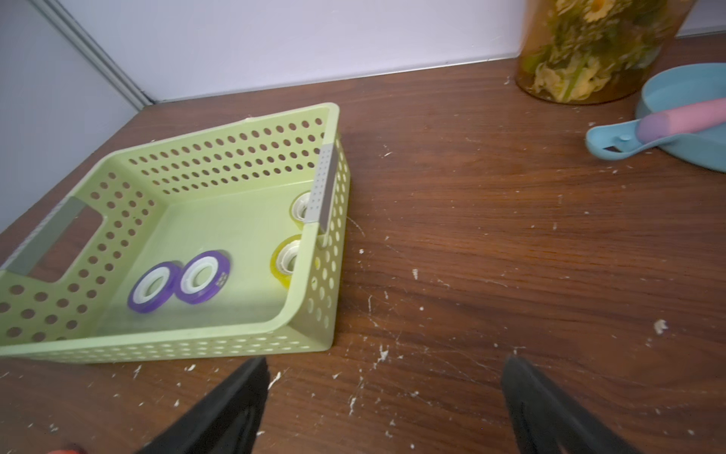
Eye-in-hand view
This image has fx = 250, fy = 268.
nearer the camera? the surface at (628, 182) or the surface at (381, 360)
The nearer one is the surface at (381, 360).
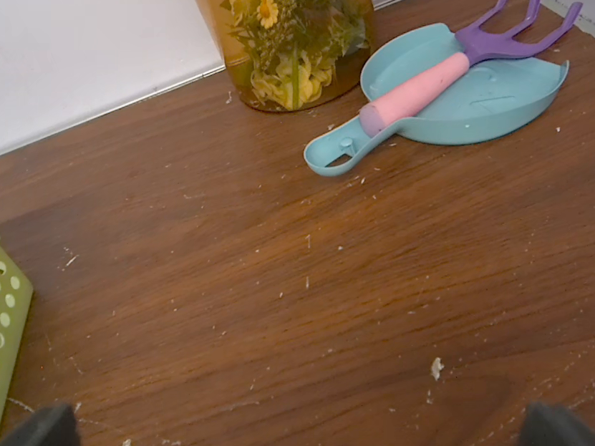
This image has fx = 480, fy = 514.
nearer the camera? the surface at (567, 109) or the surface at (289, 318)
The nearer one is the surface at (289, 318).
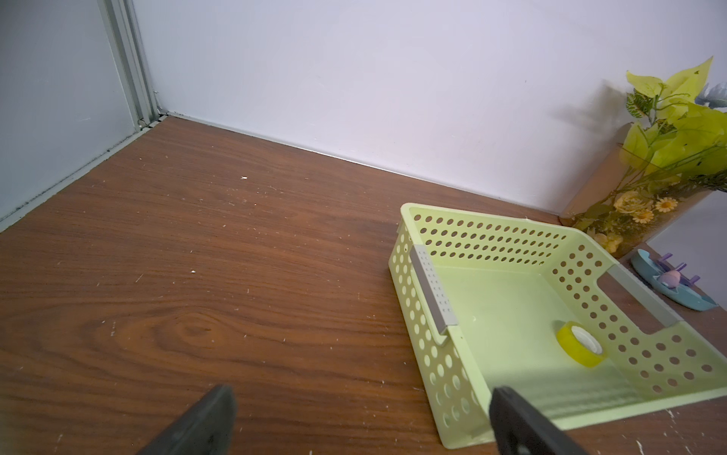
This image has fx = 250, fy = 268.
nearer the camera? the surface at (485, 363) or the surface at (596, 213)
The nearer one is the surface at (485, 363).
